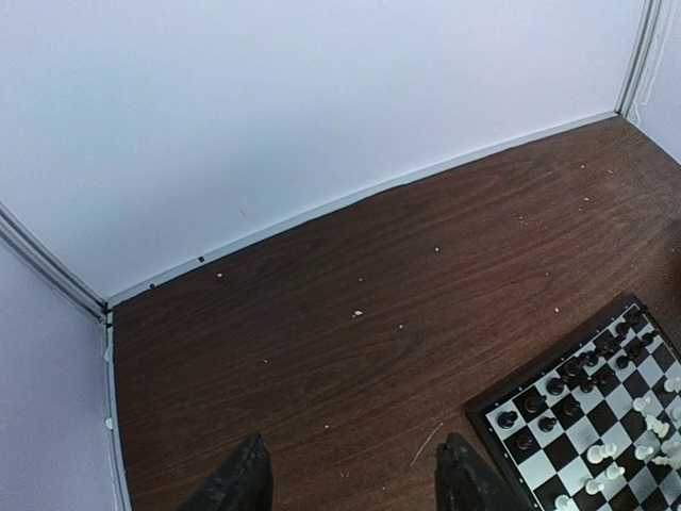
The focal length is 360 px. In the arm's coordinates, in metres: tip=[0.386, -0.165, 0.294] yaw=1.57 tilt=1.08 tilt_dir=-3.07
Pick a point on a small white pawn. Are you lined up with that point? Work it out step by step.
Small white pawn: at (592, 487)
Where the gripper would land if lowered straight down: (394, 486)
Offset right in the picture ~ 0.204 m
Offset up in the picture ~ -0.034 m
Picture right, in the arm's axes = (cos(yaw), sin(yaw)) = (cos(1.57), sin(1.57)) = (0.001, 1.000)
Picture up, in the arm's axes = (-sin(yaw), cos(yaw)) = (-1.000, 0.001)
Move = offset right * picture right + offset up * picture up = 0.204 * (0.001, 1.000) + (-0.034) * (-1.000, 0.001) = (0.034, 0.204) m
New position = tip + move = (0.386, -0.165) + (0.034, 0.204) = (0.420, 0.039) m
Distance to move = sqrt(0.034**2 + 0.204**2) = 0.207 m
Lined up (within 0.02 m)? 0.207 >= 0.02, so no
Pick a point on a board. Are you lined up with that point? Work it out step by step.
Board: at (549, 468)
Where the gripper would land if lowered straight down: (394, 486)
Offset right in the picture ~ 0.159 m
Offset up in the picture ~ -0.004 m
Picture right, in the arm's axes = (cos(yaw), sin(yaw)) = (cos(1.57), sin(1.57)) = (0.001, 1.000)
Picture up, in the arm's axes = (-sin(yaw), cos(yaw)) = (-1.000, 0.001)
Move = offset right * picture right + offset up * picture up = 0.159 * (0.001, 1.000) + (-0.004) * (-1.000, 0.001) = (0.004, 0.159) m
New position = tip + move = (0.386, -0.165) + (0.004, 0.159) = (0.390, -0.006) m
Distance to move = sqrt(0.004**2 + 0.159**2) = 0.159 m
Lined up (within 0.02 m)? 0.159 >= 0.02, so no
